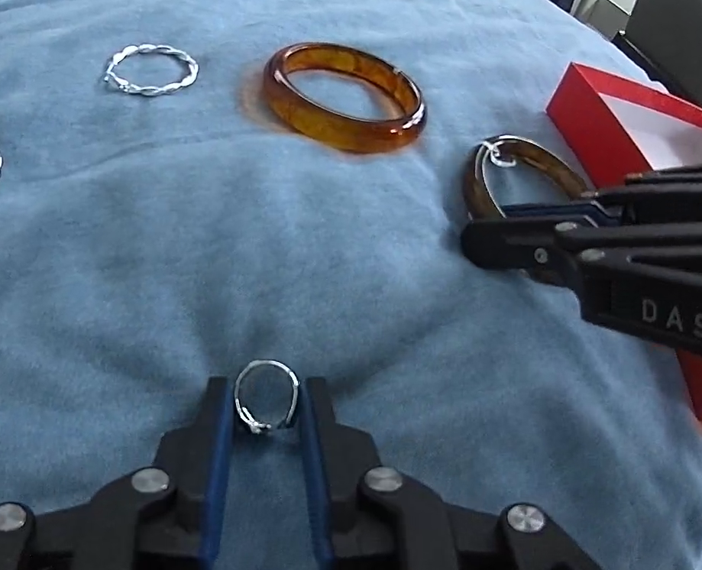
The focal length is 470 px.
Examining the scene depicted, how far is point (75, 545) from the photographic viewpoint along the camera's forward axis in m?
0.06

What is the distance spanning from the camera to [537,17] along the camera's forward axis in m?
0.38

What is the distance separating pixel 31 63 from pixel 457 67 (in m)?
0.23

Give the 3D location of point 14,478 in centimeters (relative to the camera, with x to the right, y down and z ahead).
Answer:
(-7.9, 4.9, 8.6)

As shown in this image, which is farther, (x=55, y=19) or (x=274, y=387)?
(x=55, y=19)

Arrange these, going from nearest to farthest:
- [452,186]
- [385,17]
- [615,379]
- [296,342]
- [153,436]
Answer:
[153,436]
[296,342]
[615,379]
[452,186]
[385,17]

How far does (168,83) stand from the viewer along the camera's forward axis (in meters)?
0.18

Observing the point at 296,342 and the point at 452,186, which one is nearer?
the point at 296,342

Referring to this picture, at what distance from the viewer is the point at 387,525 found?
7.4 cm

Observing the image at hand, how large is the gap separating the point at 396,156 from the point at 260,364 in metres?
0.11

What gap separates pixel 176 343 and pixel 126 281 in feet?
0.08

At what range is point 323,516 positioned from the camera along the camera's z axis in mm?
75

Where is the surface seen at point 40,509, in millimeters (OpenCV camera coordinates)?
(-71, 55, 84)

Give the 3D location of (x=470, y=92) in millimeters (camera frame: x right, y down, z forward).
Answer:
(70, -106, 243)

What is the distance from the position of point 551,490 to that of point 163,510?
110 millimetres

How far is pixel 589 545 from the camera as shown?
0.12 meters

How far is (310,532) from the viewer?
10.2cm

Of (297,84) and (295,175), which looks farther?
(297,84)

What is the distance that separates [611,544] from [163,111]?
22.5 cm

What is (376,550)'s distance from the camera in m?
0.07

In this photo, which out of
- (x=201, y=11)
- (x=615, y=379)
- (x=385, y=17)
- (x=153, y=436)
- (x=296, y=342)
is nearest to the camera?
(x=153, y=436)

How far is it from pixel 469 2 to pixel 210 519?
42.6cm

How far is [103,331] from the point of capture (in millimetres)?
112
